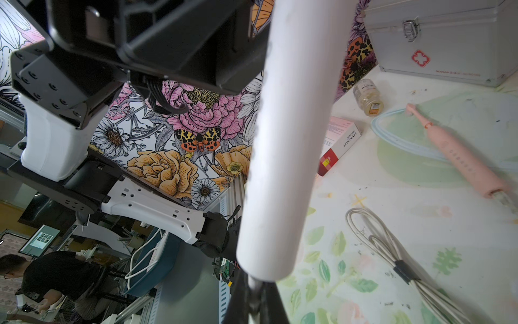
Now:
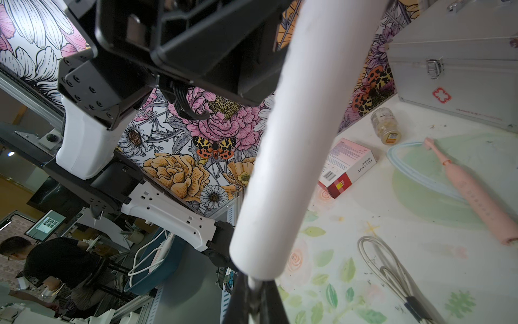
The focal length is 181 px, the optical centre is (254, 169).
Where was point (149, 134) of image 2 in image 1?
[129, 132]
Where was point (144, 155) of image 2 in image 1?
[127, 154]
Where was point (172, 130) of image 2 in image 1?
[153, 125]
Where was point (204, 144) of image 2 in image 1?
[188, 137]
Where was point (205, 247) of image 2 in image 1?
[195, 239]
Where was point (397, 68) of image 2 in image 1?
[375, 35]
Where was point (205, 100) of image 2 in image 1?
[183, 91]
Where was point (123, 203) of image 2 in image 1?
[102, 202]
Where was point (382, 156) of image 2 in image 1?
[366, 128]
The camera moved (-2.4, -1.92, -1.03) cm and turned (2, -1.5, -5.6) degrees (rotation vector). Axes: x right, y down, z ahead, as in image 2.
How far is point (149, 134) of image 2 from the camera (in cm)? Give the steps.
Match in image 1: (129, 132)
Lens distortion: small
Without the rotation = (129, 132) rotated by (-2, 1.5, 5.6) degrees = (141, 128)
Parallax in x = 141 - 149 = -8 px, too small to triangulate
Estimated depth: about 60.7 cm
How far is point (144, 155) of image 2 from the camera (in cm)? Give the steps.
Match in image 1: (127, 154)
Lens distortion: small
Without the rotation = (127, 154) rotated by (-2, 1.5, 5.6) degrees = (136, 149)
Parallax in x = 136 - 144 = -8 px, too small to triangulate
Estimated depth: about 64.3 cm
